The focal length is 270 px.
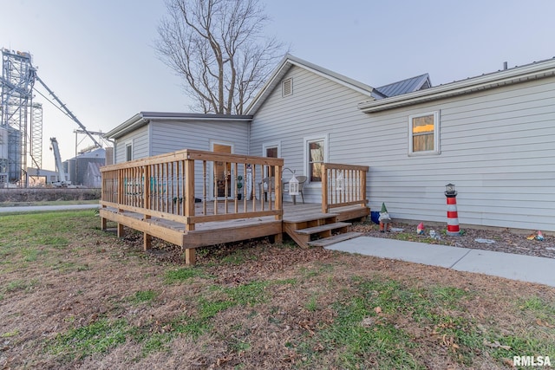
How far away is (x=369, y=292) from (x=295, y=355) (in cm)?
108

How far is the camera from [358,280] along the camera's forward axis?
8.89ft

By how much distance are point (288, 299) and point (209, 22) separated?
1554cm

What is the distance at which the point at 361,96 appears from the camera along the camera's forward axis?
7160 millimetres

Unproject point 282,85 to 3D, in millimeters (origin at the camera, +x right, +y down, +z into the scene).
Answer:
(159, -3333, 9086)

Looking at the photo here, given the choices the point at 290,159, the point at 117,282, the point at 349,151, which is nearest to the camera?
the point at 117,282

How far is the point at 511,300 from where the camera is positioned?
2.20m

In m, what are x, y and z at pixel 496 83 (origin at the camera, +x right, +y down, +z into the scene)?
(4.05, -1.88, 5.03)

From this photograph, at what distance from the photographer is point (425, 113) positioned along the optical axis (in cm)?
609

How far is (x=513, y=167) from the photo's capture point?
5.05 metres

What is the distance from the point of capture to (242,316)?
210 centimetres

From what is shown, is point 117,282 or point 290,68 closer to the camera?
point 117,282

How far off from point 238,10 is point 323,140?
35.3 feet

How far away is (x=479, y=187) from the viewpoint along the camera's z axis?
545cm

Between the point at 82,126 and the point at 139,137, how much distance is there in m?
26.5

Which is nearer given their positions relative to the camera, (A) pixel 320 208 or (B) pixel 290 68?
(A) pixel 320 208

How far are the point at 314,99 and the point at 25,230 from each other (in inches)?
303

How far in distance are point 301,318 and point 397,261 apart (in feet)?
6.10

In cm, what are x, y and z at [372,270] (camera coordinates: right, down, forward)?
(105, 95, 301)

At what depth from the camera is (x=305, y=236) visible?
4.21 metres

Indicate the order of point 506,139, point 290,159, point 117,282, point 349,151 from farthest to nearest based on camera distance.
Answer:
point 290,159 → point 349,151 → point 506,139 → point 117,282

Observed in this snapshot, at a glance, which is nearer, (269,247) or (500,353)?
(500,353)

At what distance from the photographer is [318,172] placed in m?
8.11
